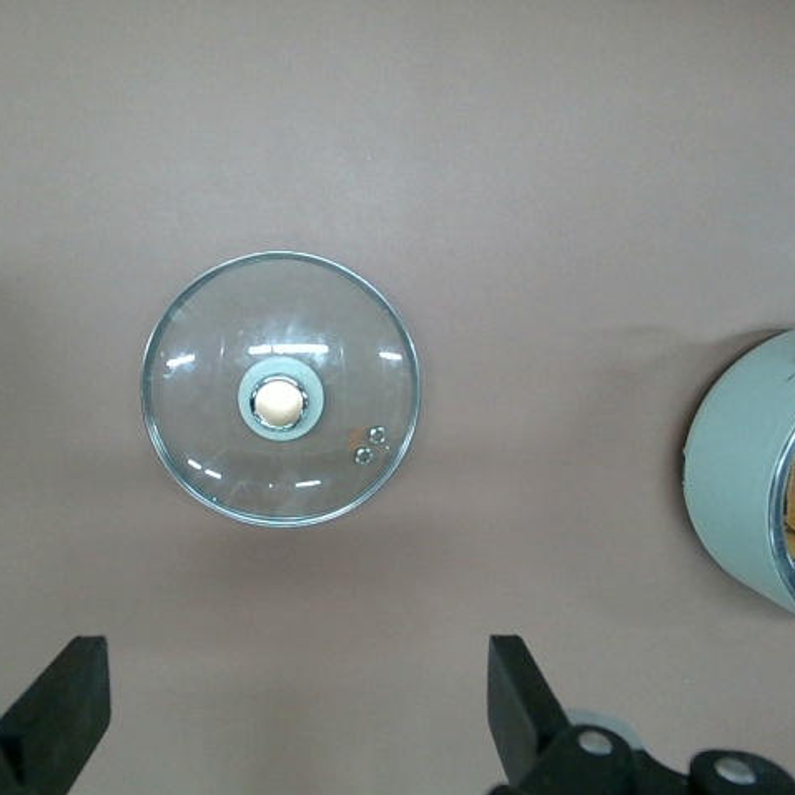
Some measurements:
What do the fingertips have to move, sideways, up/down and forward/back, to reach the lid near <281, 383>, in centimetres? left 3.8, up 5.0, forward 35.8
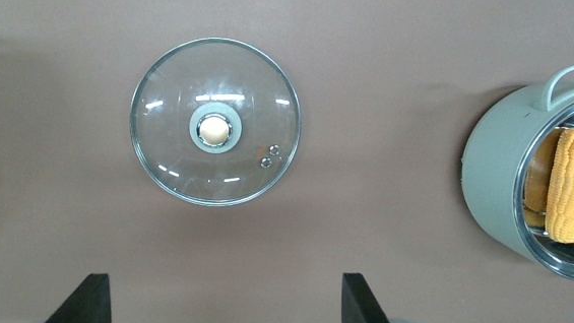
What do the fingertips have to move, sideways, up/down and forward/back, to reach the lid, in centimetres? left 3.8, up 5.3, forward 36.2
